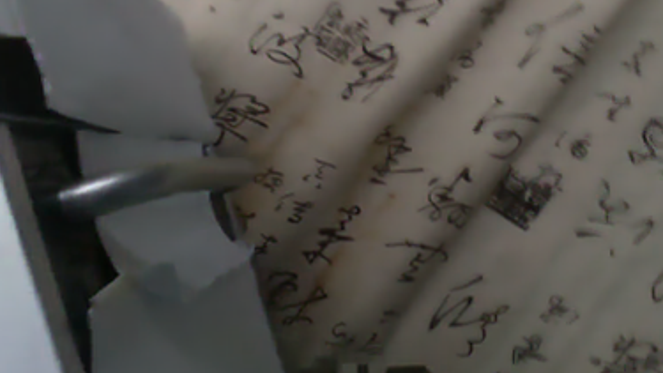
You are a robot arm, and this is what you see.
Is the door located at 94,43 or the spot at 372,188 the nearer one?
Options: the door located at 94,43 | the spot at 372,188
the door located at 94,43

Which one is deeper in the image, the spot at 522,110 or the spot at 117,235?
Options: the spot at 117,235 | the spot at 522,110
the spot at 522,110

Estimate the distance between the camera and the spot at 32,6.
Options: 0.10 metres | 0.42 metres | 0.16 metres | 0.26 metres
0.26 metres

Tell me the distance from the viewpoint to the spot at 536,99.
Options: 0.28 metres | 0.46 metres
0.46 metres

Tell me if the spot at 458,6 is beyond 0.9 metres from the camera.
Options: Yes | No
No

